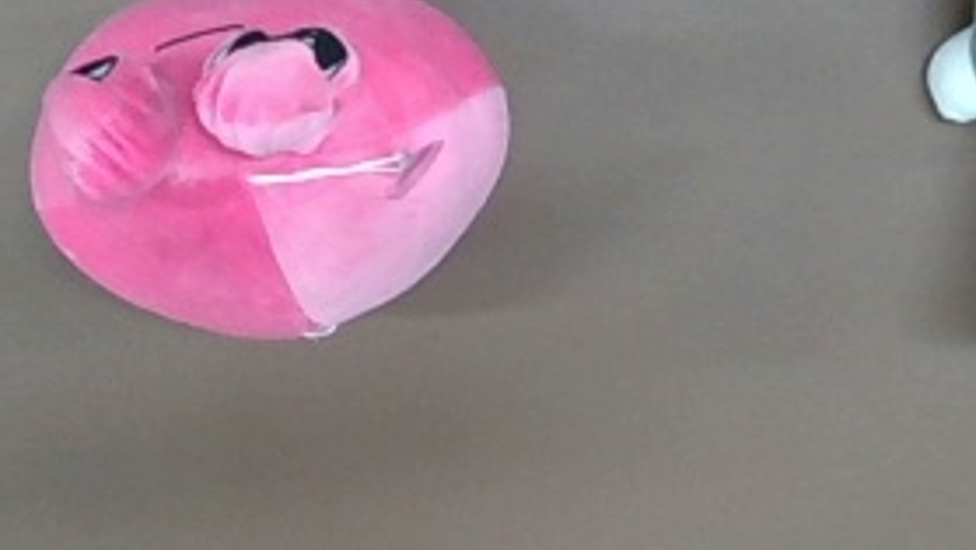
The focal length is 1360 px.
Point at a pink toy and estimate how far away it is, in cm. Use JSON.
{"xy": [267, 152], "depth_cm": 44.7}
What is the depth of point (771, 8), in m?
0.609
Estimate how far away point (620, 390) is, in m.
0.651
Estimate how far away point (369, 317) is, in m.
0.646
